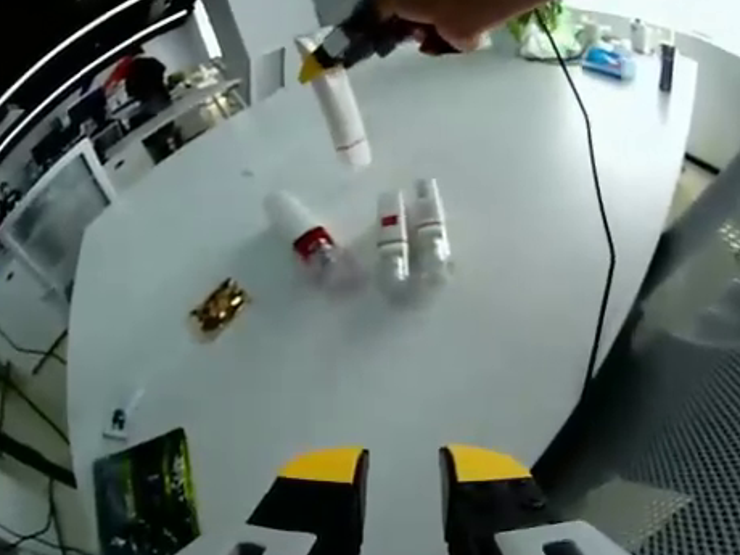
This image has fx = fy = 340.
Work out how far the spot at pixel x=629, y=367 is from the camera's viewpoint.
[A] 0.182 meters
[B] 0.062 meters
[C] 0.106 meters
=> [A] 0.182 meters
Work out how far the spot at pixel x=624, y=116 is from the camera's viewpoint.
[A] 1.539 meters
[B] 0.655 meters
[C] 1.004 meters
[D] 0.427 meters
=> [D] 0.427 meters
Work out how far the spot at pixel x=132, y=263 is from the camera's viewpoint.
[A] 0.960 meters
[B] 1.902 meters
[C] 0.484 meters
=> [C] 0.484 meters
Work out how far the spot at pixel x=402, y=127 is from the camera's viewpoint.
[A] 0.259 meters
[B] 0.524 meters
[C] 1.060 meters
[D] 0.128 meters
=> [B] 0.524 meters
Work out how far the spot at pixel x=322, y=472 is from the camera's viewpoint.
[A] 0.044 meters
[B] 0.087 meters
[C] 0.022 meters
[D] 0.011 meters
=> [B] 0.087 meters
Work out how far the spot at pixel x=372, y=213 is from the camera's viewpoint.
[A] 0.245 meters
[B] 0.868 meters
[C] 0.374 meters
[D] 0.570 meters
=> [C] 0.374 meters
